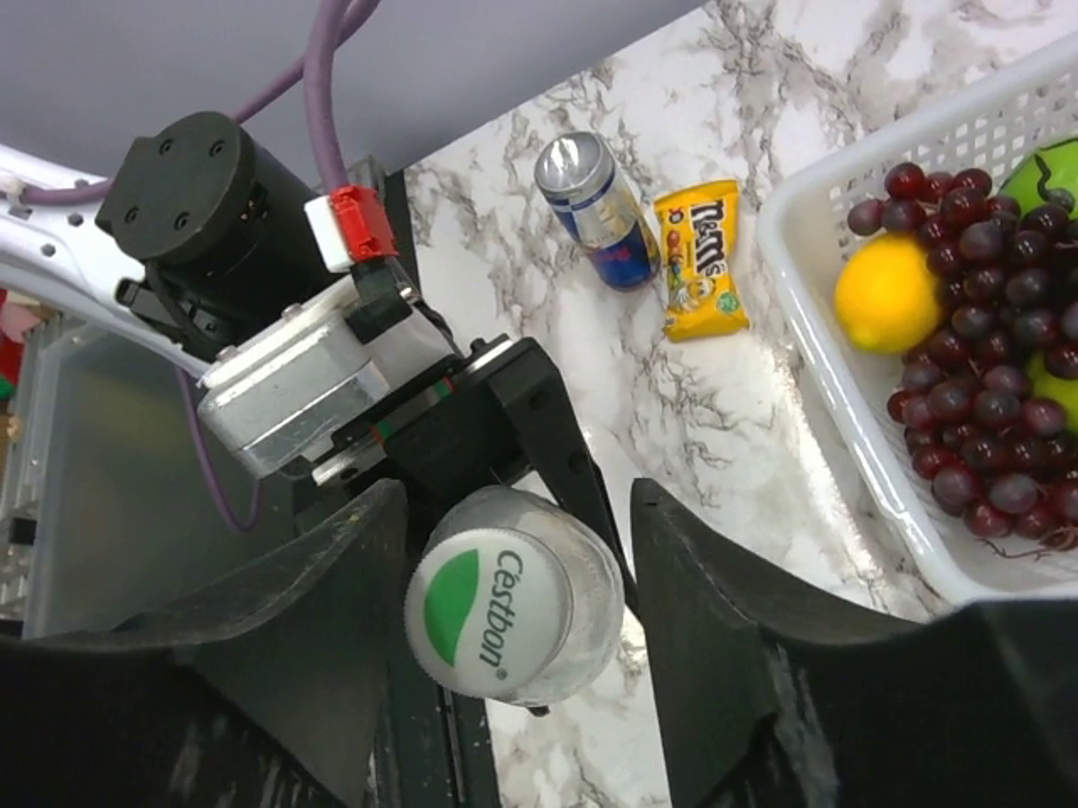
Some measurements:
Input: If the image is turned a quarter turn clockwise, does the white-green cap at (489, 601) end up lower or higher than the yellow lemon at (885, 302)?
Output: higher
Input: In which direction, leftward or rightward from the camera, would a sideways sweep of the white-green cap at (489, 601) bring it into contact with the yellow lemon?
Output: rightward
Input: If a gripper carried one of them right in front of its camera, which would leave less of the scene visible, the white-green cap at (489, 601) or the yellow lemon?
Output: the yellow lemon
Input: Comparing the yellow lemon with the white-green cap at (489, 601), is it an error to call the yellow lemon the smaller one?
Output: yes
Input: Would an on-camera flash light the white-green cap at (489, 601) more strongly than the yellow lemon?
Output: yes
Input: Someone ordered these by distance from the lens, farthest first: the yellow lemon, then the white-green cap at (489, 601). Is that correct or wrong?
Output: correct
